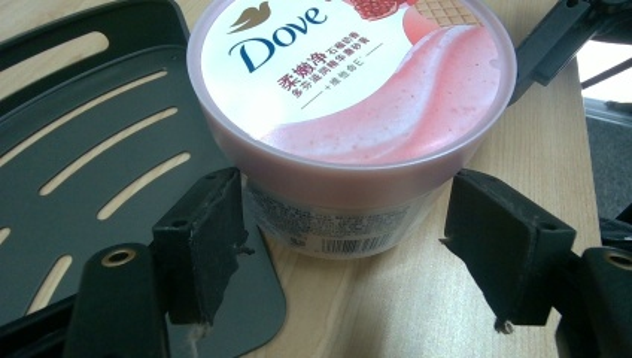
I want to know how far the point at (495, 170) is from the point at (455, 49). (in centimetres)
11.6 centimetres

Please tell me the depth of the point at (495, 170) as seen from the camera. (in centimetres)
18.0 centimetres

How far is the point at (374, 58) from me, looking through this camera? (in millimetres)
87 millimetres

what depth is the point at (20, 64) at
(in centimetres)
23.7 centimetres

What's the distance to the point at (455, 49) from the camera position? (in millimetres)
88 millimetres

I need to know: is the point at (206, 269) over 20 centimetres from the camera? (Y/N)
N

